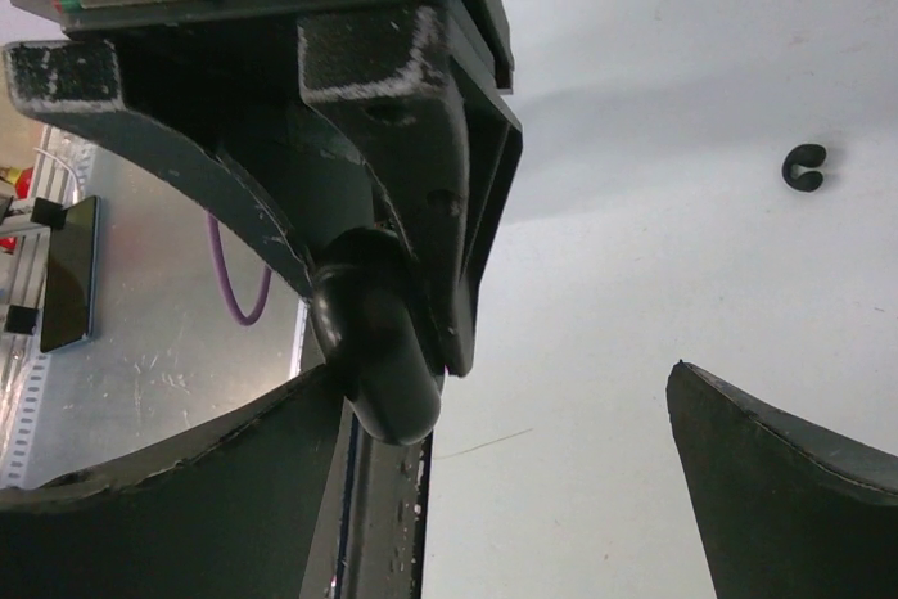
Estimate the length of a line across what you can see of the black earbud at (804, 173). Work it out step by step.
Real span ≈ 2.6 cm
Edge pixels: (804, 144), (804, 190)
Span in the image = 190 − 144 = 46 px
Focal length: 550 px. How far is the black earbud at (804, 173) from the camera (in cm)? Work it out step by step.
Depth = focal length × real span / span in the image = 550 × 2.6 / 46 = 31.1 cm
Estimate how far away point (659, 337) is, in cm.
33.4
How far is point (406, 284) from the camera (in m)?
0.138
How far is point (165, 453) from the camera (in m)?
0.085
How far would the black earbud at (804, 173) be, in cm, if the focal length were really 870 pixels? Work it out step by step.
Depth = focal length × real span / span in the image = 870 × 2.6 / 46 = 49.2 cm
